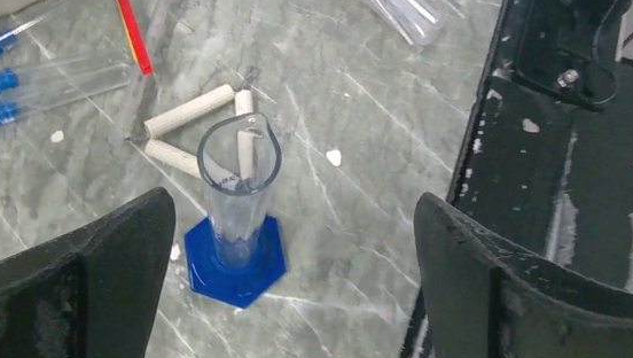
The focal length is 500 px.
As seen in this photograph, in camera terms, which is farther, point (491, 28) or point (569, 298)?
point (491, 28)

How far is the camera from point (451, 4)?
349mm

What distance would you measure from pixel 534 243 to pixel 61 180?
27.7 centimetres

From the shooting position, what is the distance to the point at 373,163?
304 millimetres

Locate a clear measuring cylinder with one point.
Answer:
[236,169]

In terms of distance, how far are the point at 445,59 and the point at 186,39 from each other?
0.568ft

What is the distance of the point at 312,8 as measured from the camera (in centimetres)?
33.0

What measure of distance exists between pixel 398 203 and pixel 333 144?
5.3 cm

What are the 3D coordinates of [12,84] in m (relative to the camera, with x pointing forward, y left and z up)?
(0.276, 0.174, 0.054)

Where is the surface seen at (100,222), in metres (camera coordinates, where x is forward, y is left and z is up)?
(0.116, 0.050, -0.010)

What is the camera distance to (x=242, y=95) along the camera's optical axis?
29.4 cm

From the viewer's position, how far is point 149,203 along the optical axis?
0.130 metres

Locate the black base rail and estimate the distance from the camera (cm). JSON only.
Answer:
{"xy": [539, 130], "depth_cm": 32.7}

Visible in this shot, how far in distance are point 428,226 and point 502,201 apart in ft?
0.642

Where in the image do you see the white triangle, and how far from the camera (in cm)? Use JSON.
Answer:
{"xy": [196, 111], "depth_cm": 28.5}

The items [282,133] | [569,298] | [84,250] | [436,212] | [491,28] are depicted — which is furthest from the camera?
[491,28]

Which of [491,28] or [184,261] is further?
[491,28]

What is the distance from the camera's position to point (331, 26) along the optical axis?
32.8 cm

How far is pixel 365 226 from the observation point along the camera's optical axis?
292 millimetres

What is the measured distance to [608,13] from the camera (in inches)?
13.15
